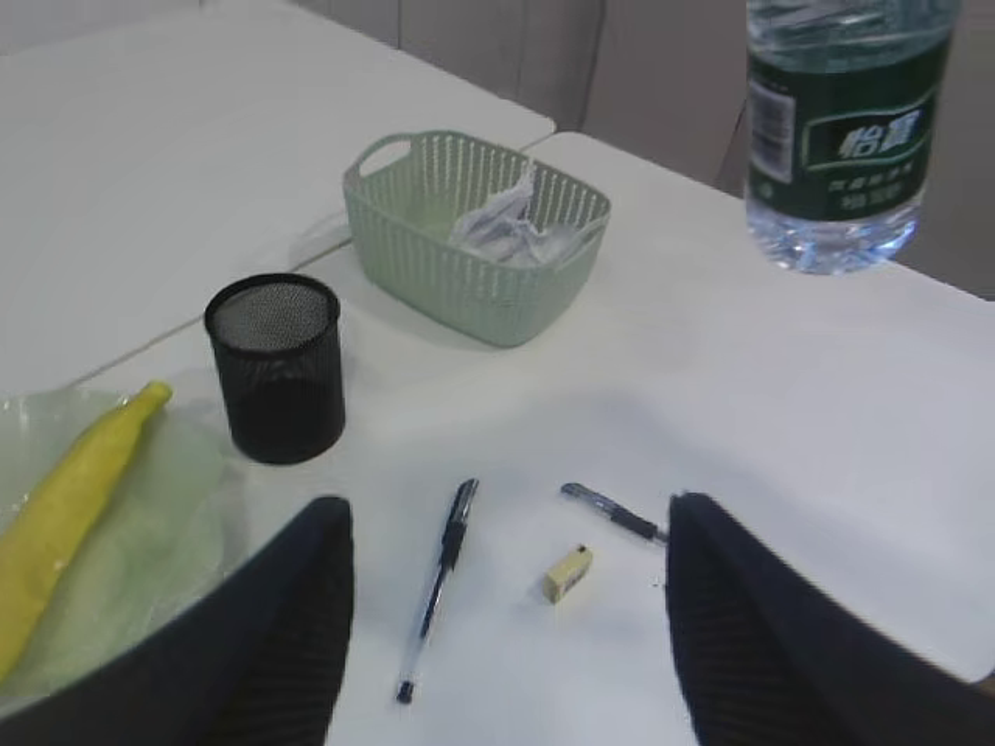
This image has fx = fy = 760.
* **the bottle at [844, 70] z-depth:** 9.9 inches
* **gripper lateral delta to the bottle at [844, 70]:** 4.3 inches to the right
* **tool tip to the yellow banana along axis:** 10.6 inches
* **side shift to align with the yellow banana:** 9.9 inches to the left
* **the bottle at [844, 70] above/below tool axis (wrist cam):** 2.6 inches up
